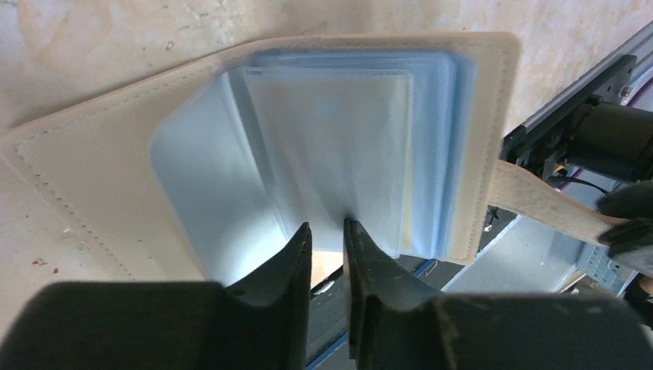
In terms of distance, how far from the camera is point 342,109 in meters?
0.111

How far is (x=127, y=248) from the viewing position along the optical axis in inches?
4.81

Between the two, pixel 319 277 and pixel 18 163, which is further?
pixel 319 277

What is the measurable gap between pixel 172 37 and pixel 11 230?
0.247 feet

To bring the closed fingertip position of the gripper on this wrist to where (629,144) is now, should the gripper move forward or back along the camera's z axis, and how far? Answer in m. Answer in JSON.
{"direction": "forward", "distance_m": 0.120}

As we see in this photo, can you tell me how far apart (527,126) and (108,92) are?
291mm

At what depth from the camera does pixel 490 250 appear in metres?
0.349

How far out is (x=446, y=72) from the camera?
0.097 meters

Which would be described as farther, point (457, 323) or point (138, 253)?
point (138, 253)

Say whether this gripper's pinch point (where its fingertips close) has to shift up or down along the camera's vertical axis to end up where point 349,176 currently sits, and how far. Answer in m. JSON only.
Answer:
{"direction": "up", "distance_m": 0.022}

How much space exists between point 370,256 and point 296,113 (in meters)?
0.054

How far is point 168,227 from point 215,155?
3.4cm

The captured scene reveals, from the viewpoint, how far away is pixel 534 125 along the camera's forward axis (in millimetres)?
280

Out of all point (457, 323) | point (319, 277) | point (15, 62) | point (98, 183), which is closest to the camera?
point (457, 323)

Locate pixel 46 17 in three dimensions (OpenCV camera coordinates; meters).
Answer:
(-0.072, -0.042, 0.083)

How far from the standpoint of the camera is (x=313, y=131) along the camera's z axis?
0.118 metres

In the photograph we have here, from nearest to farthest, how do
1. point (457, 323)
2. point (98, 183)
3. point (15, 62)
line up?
point (457, 323)
point (15, 62)
point (98, 183)

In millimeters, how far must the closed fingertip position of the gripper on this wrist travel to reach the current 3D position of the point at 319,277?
64

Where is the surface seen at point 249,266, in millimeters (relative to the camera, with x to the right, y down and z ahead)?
(-41, 40, 163)

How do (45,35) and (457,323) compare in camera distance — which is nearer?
(457,323)

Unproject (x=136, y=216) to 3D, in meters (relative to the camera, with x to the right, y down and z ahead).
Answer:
(-0.070, 0.011, 0.119)

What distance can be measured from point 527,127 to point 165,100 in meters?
0.276

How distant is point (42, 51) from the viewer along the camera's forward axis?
3.35 inches

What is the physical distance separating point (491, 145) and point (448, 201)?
0.091 ft

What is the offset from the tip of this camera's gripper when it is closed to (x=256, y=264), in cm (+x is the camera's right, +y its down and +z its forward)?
(-3.7, 2.0, 1.6)

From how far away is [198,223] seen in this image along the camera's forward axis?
13.5 cm

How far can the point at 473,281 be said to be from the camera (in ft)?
1.177
